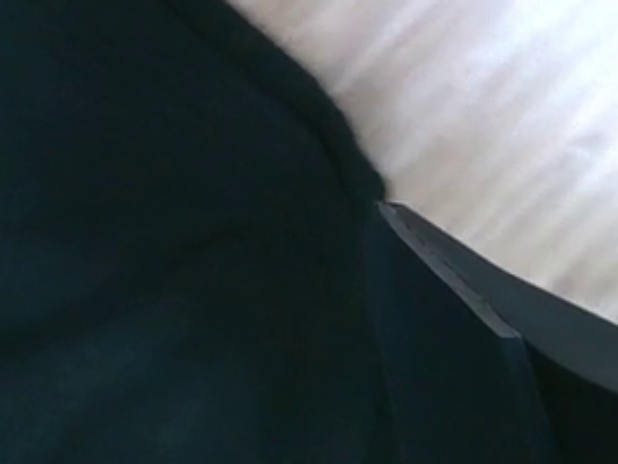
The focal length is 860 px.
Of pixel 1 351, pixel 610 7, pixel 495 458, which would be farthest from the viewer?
pixel 1 351

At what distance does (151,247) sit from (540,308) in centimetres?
13.4

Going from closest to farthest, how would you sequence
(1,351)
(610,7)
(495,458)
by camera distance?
(495,458) → (610,7) → (1,351)

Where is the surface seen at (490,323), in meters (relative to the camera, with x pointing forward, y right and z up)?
(0.095, 0.019, -0.009)

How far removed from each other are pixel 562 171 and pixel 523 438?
13.1 centimetres

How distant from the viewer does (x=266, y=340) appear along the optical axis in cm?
22.4

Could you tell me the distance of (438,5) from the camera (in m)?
0.196

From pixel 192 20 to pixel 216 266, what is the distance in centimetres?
6.2

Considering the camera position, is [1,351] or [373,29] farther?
[1,351]

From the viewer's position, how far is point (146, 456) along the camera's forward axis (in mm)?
238

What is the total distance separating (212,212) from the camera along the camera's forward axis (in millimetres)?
214

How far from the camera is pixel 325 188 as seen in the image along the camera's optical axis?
0.210 metres

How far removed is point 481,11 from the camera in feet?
0.645

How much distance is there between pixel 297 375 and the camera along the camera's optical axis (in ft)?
0.744

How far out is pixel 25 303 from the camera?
0.223 m

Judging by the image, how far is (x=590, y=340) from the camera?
91 mm

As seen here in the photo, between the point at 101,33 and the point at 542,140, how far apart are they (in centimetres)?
10.8

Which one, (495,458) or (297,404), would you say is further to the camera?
(297,404)

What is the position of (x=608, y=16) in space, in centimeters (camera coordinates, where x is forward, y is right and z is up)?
(19.6, 6.7, 4.9)

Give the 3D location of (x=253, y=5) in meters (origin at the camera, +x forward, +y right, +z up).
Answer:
(0.197, -0.013, 0.053)

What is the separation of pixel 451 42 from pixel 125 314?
0.107 meters

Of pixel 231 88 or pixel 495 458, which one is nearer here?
pixel 495 458
